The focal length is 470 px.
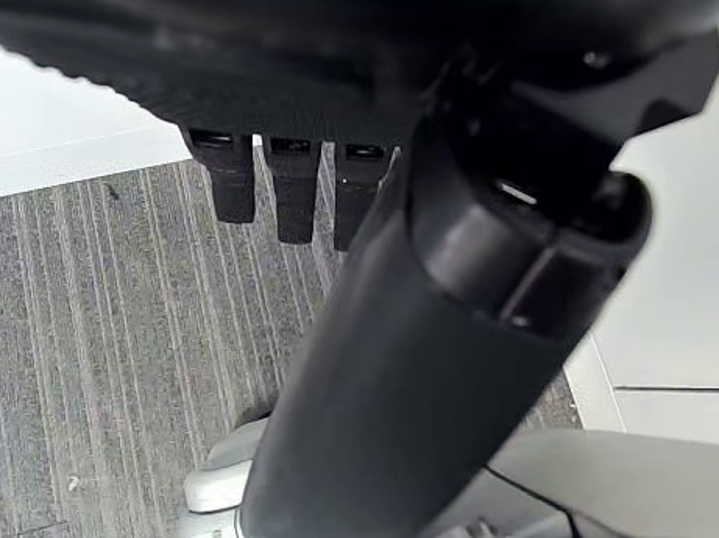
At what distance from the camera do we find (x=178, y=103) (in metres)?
0.067

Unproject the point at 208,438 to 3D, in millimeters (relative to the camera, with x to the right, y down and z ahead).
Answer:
(-188, 211, 599)

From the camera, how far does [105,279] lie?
624mm

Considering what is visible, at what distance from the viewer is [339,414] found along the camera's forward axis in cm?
6.7

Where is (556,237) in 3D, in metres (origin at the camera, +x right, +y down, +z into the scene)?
(0.020, -0.003, 0.049)

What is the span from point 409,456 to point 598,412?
1.940ft

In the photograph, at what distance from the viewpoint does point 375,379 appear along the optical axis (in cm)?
6.2

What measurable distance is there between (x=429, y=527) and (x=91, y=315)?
0.649 metres

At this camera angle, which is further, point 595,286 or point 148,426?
point 148,426

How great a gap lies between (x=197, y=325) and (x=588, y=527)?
60.6 centimetres

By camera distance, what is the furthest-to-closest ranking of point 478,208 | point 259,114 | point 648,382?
point 648,382 > point 259,114 > point 478,208

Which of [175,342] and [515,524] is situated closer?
[515,524]

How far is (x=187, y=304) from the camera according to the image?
2.039 ft

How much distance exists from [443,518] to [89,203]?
0.687 m

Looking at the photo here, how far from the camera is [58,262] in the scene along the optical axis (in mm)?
625

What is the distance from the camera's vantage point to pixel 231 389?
23.94 inches

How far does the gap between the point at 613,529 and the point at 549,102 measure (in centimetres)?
5.4

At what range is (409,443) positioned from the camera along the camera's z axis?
6.6cm

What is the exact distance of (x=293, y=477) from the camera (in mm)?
80

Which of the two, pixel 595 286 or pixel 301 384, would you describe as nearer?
pixel 595 286

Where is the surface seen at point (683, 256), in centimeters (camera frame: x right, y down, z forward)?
(25.8, -1.0, 37.6)

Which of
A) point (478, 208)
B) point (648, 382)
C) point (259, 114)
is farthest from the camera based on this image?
point (648, 382)

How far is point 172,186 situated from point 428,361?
2.140ft
